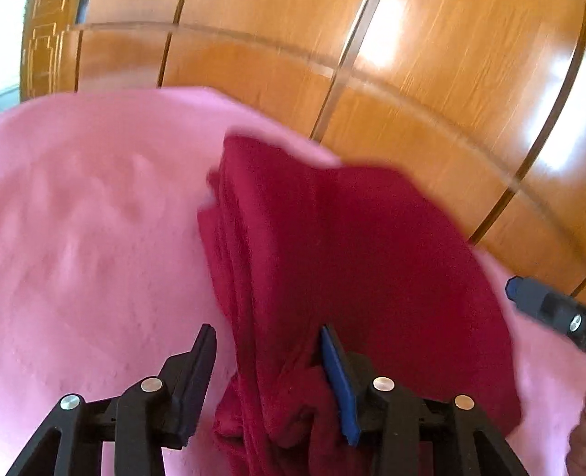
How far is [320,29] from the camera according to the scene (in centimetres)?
39.9

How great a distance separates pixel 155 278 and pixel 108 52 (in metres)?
0.72

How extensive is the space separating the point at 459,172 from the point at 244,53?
0.46m

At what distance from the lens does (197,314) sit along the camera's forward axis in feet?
0.45

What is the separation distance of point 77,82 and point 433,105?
0.88m

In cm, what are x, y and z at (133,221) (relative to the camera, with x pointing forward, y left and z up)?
(16.6, 10.5, 1.3)

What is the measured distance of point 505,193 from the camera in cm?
43.5

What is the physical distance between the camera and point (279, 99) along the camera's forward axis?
0.49 meters

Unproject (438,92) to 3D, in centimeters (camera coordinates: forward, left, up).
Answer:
(39.8, -25.8, 25.8)

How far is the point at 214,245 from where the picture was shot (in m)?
0.16

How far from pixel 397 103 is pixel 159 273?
0.47 meters

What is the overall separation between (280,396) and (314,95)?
1.635 ft

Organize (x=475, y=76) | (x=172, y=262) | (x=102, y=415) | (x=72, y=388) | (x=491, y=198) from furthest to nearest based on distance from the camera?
(x=491, y=198) → (x=475, y=76) → (x=172, y=262) → (x=72, y=388) → (x=102, y=415)

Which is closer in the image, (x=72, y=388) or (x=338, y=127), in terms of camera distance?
(x=72, y=388)

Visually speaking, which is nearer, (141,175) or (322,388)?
(322,388)

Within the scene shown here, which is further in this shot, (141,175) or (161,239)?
(141,175)

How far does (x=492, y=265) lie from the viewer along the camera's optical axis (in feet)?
1.36

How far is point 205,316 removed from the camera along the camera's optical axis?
139 millimetres

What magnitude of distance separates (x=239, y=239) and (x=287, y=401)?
0.08 meters

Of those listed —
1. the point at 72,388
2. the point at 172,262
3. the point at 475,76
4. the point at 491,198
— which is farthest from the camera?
the point at 491,198

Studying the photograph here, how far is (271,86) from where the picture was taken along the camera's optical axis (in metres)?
0.48

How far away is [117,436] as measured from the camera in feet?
0.14

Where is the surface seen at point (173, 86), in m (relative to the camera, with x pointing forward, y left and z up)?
(0.510, 0.247, 0.337)
